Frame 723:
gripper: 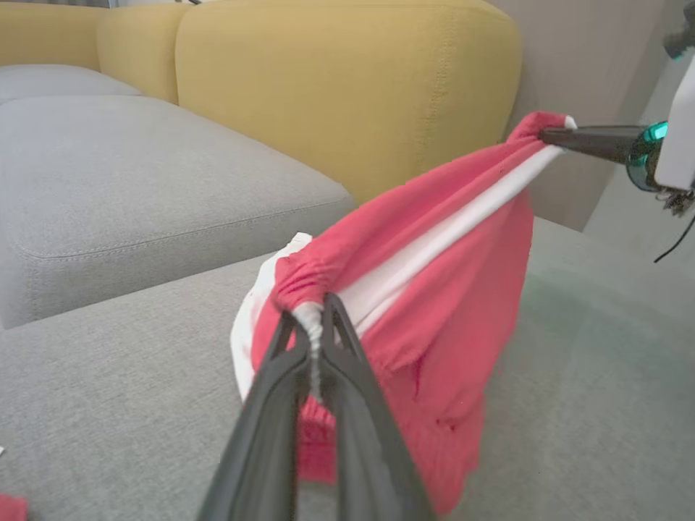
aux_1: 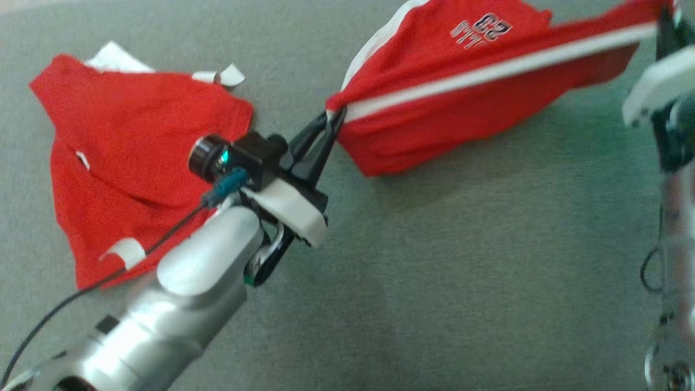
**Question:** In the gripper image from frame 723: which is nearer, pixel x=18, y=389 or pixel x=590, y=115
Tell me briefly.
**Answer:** I'd say pixel x=18, y=389.

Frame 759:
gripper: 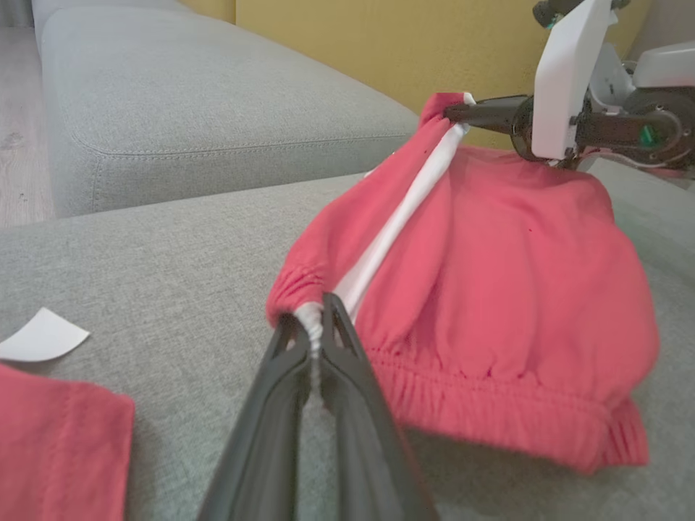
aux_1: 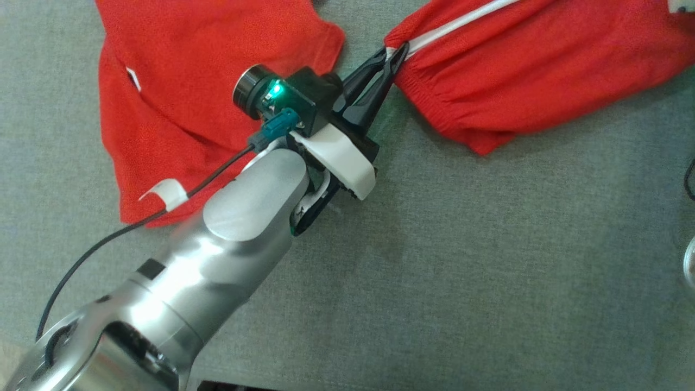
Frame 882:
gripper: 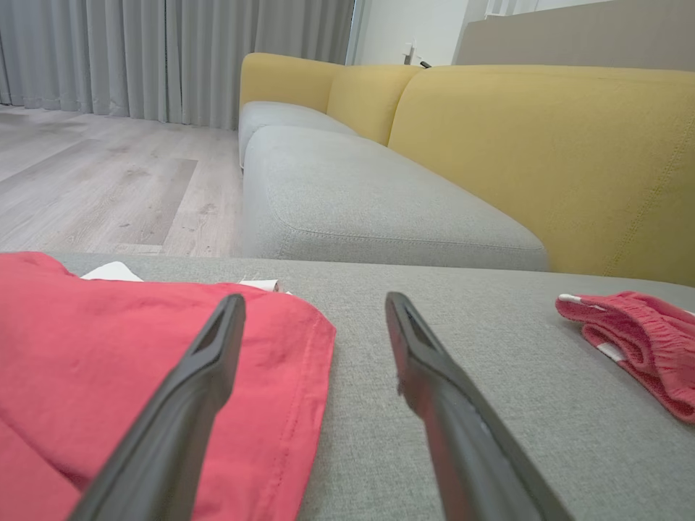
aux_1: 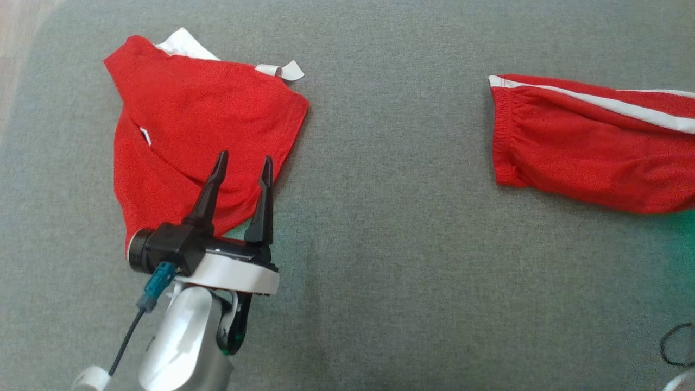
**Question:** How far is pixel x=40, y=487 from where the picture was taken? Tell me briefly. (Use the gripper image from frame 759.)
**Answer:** Pixel x=40, y=487 sits about 69 mm away.

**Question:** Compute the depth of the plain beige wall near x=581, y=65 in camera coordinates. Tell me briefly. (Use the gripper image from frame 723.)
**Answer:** I'd say 710 mm.

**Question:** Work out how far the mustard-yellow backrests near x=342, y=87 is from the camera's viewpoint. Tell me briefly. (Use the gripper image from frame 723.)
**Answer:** Its depth is about 722 mm.

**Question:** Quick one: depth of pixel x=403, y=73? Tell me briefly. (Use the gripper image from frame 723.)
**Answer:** Roughly 630 mm.

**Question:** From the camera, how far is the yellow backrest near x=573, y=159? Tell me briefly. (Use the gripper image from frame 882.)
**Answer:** Somewhere near 752 mm.

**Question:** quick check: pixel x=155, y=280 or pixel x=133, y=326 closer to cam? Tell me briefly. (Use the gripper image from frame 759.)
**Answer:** Pixel x=133, y=326.

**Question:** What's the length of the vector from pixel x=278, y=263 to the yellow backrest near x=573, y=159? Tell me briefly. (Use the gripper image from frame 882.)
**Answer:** roughly 683 mm

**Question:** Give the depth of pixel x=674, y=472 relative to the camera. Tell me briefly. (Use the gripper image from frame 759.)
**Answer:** 126 mm, roughly.

